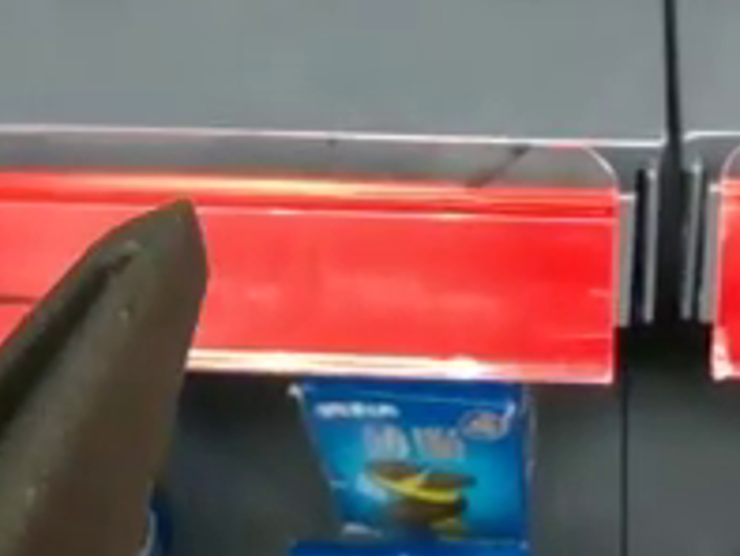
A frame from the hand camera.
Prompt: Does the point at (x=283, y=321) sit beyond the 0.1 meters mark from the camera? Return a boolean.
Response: true

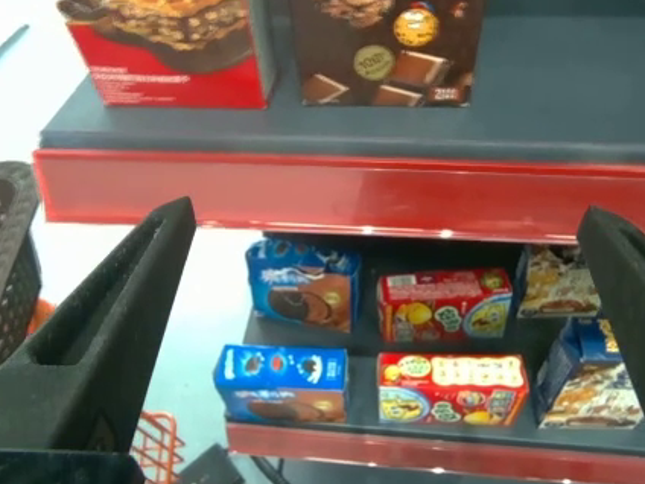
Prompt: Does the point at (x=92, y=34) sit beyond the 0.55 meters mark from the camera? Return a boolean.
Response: false

